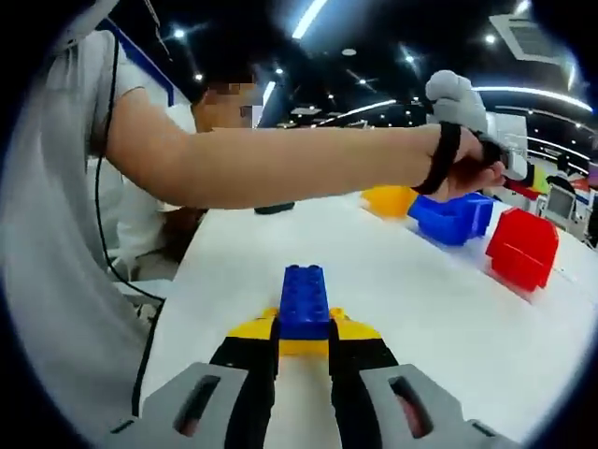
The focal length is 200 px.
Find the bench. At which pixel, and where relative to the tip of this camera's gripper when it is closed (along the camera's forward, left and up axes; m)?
(392, 281), offset (0.071, -0.089, -0.007)

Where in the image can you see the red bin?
[521,248]

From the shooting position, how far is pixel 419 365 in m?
0.10

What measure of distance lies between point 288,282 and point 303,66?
4.00 m

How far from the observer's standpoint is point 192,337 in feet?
0.42

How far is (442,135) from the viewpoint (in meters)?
0.14

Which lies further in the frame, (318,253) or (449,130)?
(318,253)

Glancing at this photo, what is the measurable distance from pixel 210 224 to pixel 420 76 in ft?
14.16

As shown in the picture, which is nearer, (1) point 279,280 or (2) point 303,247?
(1) point 279,280

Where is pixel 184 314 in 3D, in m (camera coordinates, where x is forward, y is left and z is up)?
(0.153, 0.116, -0.087)

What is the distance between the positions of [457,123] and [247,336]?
9.82 inches

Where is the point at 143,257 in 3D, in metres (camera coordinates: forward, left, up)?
(0.491, 0.532, -0.107)

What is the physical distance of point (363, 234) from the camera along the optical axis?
0.32 metres

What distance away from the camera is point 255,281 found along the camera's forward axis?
8.33 inches

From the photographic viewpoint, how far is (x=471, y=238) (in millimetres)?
274

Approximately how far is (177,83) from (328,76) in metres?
2.97

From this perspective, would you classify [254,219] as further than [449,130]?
Yes

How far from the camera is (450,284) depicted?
0.573 ft

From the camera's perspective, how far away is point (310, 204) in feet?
1.70
